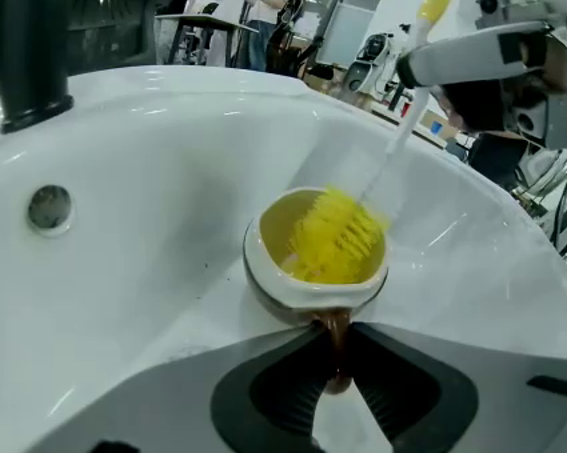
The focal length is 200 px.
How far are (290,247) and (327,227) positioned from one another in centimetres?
2.7

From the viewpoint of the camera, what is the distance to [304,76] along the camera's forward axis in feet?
9.21

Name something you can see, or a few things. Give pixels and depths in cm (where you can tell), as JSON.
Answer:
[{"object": "sink", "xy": [144, 291]}, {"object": "cup", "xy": [263, 280], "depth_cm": 11.1}, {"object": "brush", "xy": [339, 232], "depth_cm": 12.0}]

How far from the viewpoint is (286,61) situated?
2.77 meters

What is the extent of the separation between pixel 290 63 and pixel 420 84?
3.72 m

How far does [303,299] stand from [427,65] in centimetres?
15.1

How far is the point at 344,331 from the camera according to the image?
0.293 ft

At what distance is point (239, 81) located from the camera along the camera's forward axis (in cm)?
19.8

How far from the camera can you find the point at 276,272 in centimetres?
10.8

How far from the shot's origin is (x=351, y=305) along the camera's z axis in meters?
0.10

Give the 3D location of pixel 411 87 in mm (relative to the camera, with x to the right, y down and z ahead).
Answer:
(78, -93, 98)

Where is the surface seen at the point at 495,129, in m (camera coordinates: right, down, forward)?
(0.174, -0.086, 0.102)

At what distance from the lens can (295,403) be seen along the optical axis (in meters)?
0.07

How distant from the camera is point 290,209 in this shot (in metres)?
0.13
